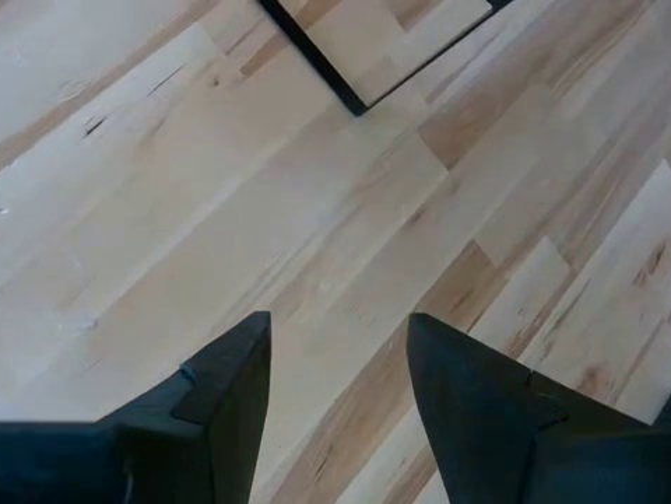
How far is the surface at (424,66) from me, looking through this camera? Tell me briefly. Around 0.326 m.
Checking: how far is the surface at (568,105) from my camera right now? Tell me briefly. That's 0.375 m.
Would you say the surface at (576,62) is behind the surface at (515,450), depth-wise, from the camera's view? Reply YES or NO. YES
